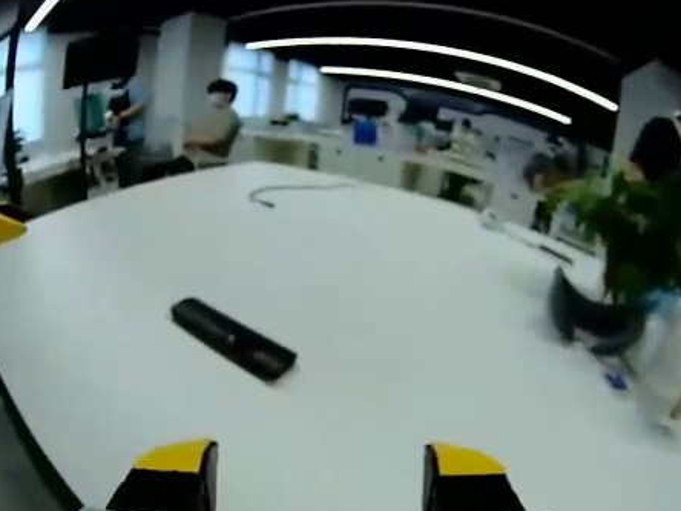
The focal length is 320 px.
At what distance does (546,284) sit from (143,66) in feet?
13.895

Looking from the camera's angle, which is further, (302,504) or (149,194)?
(149,194)

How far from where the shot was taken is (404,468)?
0.198 metres

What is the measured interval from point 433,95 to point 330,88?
65.28 inches

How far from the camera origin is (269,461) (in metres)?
0.191

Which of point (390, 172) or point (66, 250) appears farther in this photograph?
point (390, 172)

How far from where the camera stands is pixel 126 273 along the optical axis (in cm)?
38.3

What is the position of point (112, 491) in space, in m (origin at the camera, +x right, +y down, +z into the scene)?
(-0.149, 0.154, 0.131)

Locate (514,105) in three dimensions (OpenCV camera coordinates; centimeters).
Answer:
(257.3, -224.8, 392.5)

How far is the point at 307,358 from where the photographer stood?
29.9 centimetres

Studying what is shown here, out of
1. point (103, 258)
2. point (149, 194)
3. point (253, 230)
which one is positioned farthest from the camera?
point (149, 194)

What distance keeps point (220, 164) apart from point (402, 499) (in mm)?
2409

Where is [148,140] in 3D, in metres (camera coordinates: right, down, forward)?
(-1.702, -1.087, 2.438)

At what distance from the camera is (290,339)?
32.0cm

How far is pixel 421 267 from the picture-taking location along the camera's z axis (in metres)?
0.534

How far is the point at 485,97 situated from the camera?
406.0cm

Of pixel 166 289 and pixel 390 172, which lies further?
pixel 390 172

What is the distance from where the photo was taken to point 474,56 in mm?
3619

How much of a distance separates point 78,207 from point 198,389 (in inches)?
27.42

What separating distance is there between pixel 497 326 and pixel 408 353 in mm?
160

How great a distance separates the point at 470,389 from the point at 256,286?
0.924 feet

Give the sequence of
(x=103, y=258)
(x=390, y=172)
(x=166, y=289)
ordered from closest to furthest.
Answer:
(x=166, y=289), (x=103, y=258), (x=390, y=172)

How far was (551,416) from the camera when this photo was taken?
0.252 metres
